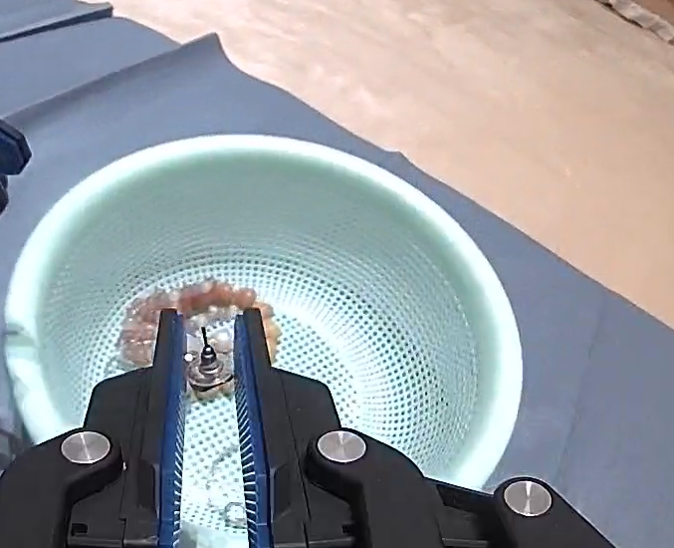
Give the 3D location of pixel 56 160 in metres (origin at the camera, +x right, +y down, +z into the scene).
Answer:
(-0.171, -0.067, 0.339)

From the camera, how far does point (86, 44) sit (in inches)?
17.69

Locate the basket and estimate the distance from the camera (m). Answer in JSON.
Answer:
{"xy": [459, 302], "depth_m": 0.265}

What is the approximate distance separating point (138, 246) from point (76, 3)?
0.367 meters

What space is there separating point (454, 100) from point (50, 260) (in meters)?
0.423

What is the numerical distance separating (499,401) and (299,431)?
15.2 cm

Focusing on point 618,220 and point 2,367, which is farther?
point 618,220

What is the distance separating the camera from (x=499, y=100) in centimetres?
56.9

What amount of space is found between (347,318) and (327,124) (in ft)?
0.621

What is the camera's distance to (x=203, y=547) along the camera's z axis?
16.0 cm

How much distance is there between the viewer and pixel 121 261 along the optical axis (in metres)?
0.262

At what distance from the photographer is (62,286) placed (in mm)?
221

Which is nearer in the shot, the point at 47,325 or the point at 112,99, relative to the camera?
the point at 47,325

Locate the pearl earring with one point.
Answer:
(205, 369)

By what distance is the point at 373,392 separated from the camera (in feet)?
0.951

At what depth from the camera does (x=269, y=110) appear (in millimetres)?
435

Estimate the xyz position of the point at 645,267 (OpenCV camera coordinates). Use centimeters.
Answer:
(24.4, 0.4, 43.5)

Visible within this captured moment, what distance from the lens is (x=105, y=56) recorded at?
44.2 cm

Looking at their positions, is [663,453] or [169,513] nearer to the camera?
[169,513]
